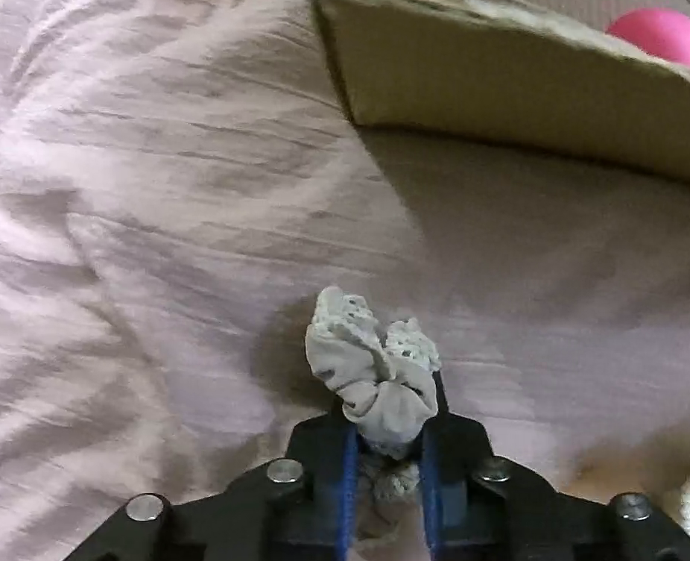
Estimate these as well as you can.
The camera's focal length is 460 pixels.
[request] What depth would a depth sensor at the camera report for the spot at pixel (668,195)? Report lengths in metres.
[reply] 0.120 meters.
[request] does the spot at pixel (442,324) exceed 0.25 meters in distance from the camera
Reply YES or NO.
[reply] NO.
[request] how about the spot at pixel (527,127), is it farther than 0.2 meters from the camera
Reply YES or NO.
[reply] NO.
[request] How much distance separates the camera from the spot at pixel (325,374)? Report lengths in metres.
[reply] 0.097 meters.
